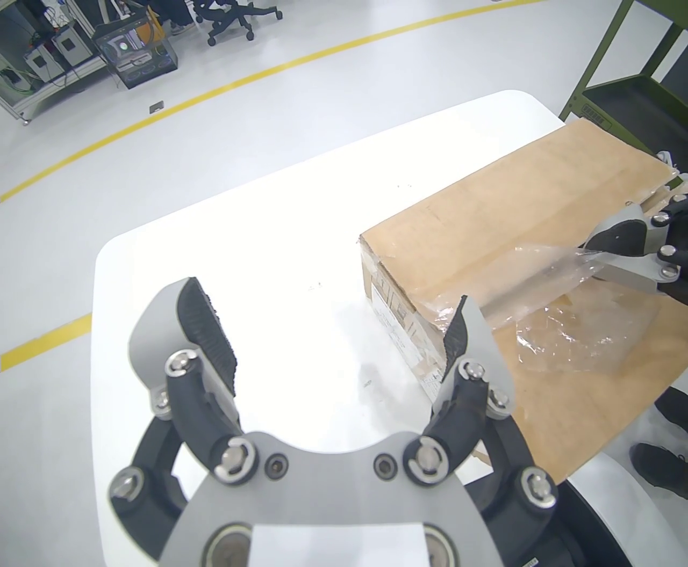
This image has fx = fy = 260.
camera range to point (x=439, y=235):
241 mm
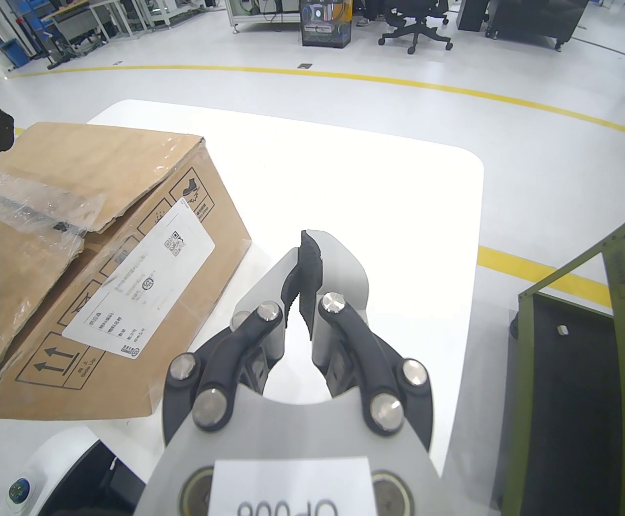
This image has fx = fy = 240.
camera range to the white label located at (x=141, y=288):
187 mm
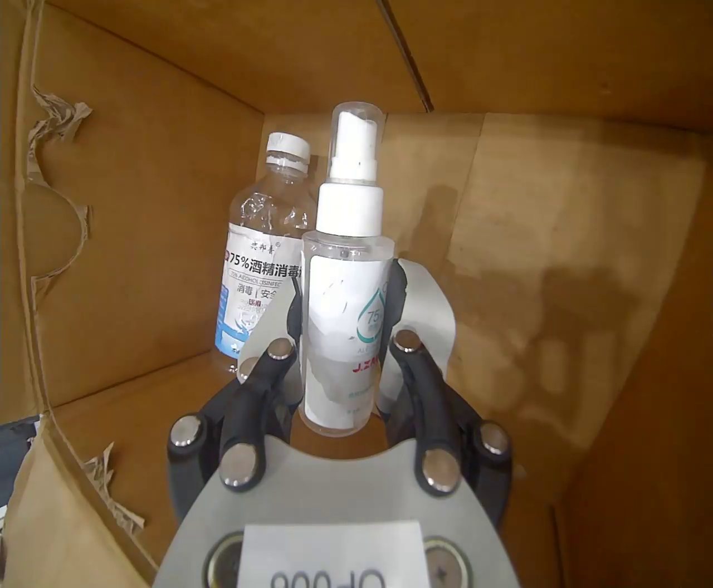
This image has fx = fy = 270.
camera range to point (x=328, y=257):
96 mm
